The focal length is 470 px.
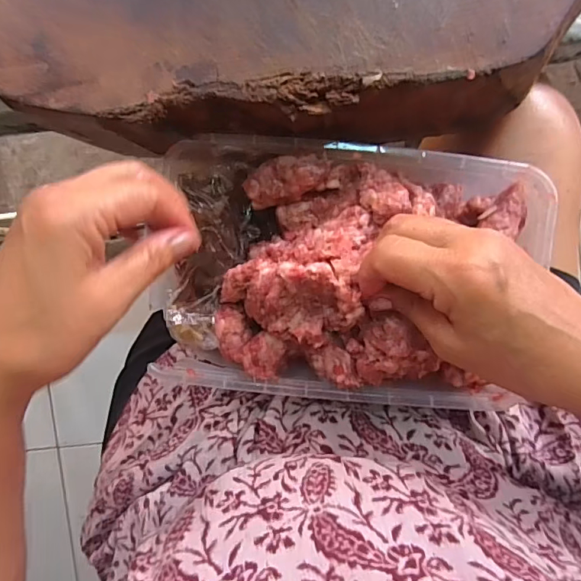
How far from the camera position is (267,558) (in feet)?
0.711

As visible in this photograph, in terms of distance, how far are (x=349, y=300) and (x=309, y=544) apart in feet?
0.417

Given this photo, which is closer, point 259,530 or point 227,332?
point 259,530

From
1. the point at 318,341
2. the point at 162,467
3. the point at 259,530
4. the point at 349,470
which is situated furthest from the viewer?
the point at 162,467

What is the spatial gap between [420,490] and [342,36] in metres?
0.251

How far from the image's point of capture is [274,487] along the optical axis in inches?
9.84

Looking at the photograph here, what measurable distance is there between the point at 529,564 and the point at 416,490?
5.8 centimetres

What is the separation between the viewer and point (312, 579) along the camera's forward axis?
20.8 centimetres

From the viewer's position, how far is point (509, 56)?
25.8 centimetres

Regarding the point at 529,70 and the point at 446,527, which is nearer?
the point at 446,527

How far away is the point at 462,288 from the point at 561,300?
5.4 cm

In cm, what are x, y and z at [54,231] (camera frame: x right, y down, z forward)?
(-10.0, -2.5, 20.0)

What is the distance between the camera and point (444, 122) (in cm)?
32.6

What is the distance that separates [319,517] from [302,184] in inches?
7.67

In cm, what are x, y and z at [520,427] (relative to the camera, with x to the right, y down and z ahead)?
(16.5, 9.8, 33.6)

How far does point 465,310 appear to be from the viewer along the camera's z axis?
0.726 feet

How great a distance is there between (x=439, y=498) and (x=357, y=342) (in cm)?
9.8

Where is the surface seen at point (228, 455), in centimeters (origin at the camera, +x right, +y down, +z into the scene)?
(-4.0, 10.8, 30.6)

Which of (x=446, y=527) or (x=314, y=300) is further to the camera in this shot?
(x=314, y=300)

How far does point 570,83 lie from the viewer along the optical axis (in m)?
1.065

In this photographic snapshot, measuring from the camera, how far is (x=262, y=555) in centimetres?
21.8

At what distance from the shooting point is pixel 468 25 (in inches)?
10.18

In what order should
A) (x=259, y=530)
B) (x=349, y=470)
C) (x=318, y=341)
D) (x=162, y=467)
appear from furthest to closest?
(x=162, y=467) → (x=318, y=341) → (x=349, y=470) → (x=259, y=530)
